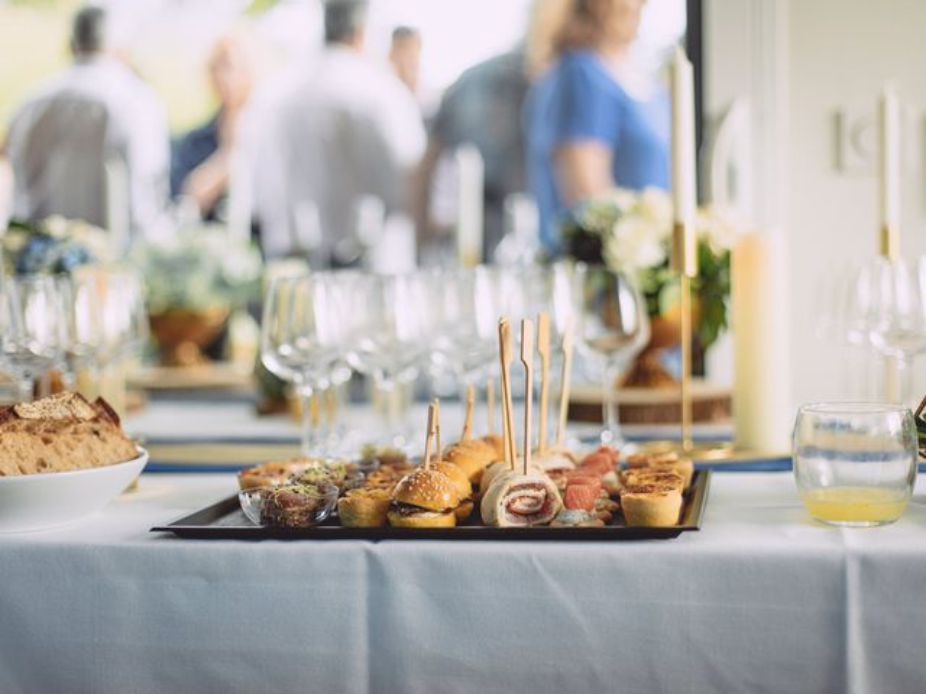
> What's the camera's distance to the black serving tray located at (242, 527), in cm? Answer in JSON.
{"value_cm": 150}
> How far is the tray of appetizers located at (469, 483) from the gold candlestick holder located at (685, 380), in cm? Answer in JSON.
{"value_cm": 40}
> How far does the gold candlestick holder located at (685, 380) lie from the point of view of this shot, in cm? Answer in JSON.
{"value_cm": 186}
> dist the wine glass located at (609, 331) to the white flower bouquet located at (650, 250), in cm? Answer in JSON.
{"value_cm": 42}
> Looking at this photo, what's the depth of the white flower bouquet located at (650, 250), in cm? Answer in JSON.
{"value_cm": 231}
> I'm wondering how far the black serving tray located at (242, 527) is from the spot at pixel (857, 506). (in cm) Answer in JSON.
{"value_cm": 48}
> camera to the wine glass located at (609, 331) distance pls
(in cm) Answer in JSON.
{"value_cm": 192}
> What is the distance between the camera and the tray of appetizers located at (469, 483), in cm? Answer in JSON.
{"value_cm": 153}
